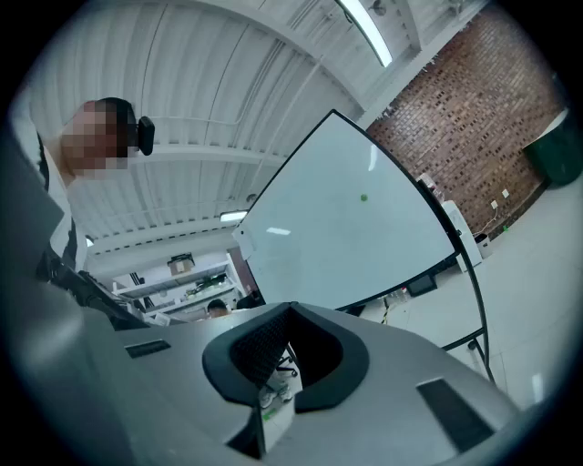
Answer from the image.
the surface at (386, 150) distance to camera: 0.54 meters
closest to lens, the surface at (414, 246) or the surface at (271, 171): the surface at (414, 246)
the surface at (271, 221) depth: 1.02 meters
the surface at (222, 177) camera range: 2.22 meters
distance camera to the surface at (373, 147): 0.57 meters
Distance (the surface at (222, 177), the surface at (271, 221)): 1.84 meters
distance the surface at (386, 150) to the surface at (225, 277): 2.99 meters
